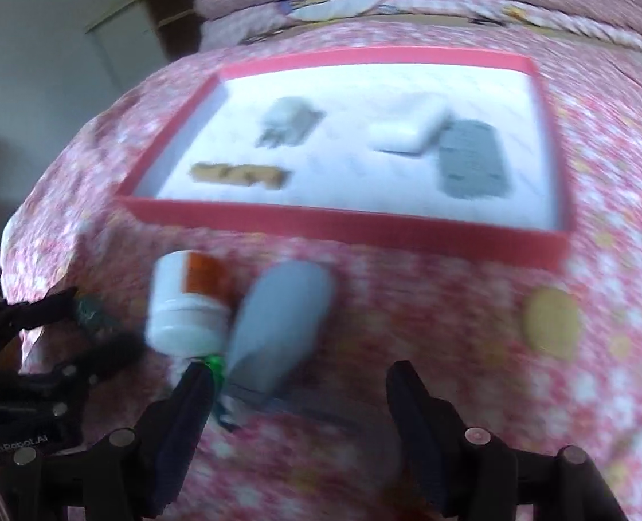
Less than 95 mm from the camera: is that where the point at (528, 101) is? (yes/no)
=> No
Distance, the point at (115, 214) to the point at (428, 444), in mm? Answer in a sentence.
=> The point at (115, 214) and the point at (428, 444) are 277 mm apart.
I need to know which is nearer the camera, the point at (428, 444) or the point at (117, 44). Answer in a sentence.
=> In the depth comparison of the point at (428, 444) and the point at (117, 44), the closer one is the point at (428, 444).
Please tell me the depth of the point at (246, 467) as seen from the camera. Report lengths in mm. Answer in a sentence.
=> In camera coordinates, the point at (246, 467) has a depth of 132 mm.
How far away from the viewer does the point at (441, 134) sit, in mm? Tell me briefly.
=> The camera depth at the point at (441, 134) is 204 mm.
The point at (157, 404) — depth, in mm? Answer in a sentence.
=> From the viewpoint of this photo, the point at (157, 404) is 83 mm away.
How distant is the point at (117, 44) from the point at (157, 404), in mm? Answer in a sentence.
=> A straight line from the point at (157, 404) to the point at (117, 44) would be 1663 mm long.
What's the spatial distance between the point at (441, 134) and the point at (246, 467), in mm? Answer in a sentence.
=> A string stretched from the point at (441, 134) to the point at (246, 467) would measure 214 mm.
